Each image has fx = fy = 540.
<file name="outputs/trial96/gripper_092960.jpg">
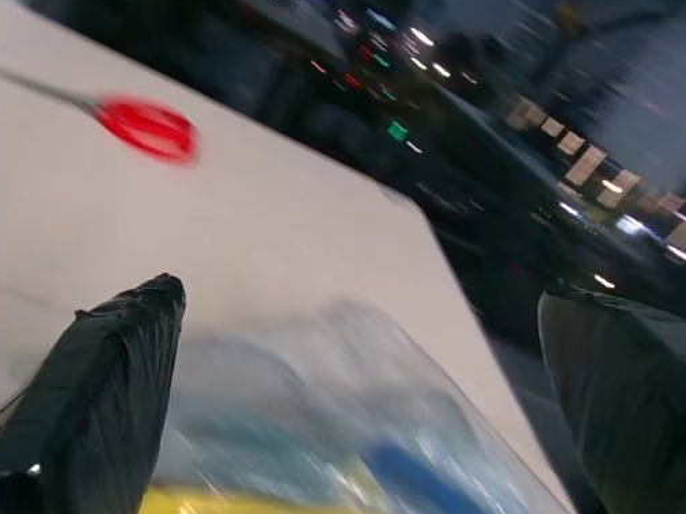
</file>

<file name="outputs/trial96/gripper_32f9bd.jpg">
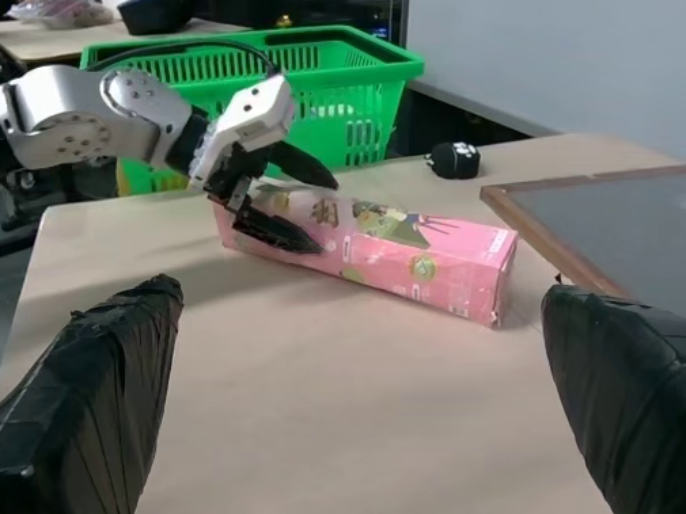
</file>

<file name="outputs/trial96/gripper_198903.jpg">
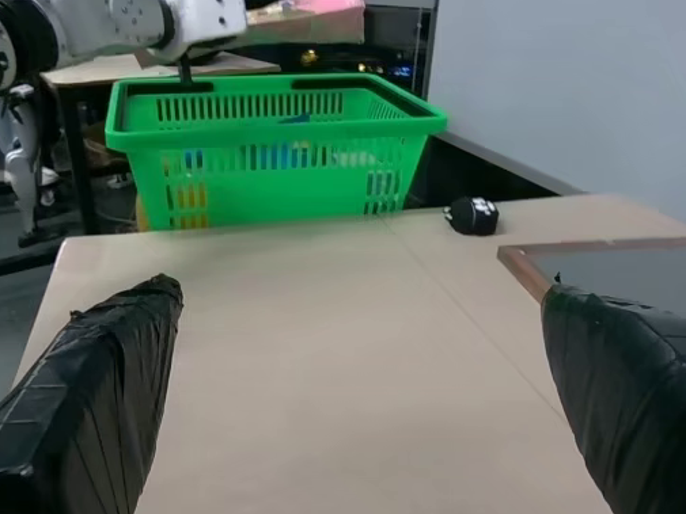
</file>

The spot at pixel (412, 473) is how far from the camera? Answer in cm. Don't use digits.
Thirty-three centimetres.
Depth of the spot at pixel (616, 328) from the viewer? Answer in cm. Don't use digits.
Eight centimetres.
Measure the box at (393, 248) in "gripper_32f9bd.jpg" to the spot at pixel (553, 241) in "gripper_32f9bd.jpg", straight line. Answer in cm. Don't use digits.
Sixteen centimetres.
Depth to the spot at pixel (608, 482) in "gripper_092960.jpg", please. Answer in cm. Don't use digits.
Eight centimetres.
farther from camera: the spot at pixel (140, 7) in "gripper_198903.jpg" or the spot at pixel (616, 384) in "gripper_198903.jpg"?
The spot at pixel (140, 7) in "gripper_198903.jpg".
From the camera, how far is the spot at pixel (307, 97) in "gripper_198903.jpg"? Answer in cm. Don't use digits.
Eighty-four centimetres.
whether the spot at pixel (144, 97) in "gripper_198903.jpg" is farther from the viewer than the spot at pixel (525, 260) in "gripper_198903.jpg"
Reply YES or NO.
YES.
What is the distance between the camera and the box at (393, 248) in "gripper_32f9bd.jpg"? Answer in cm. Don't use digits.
Forty centimetres.
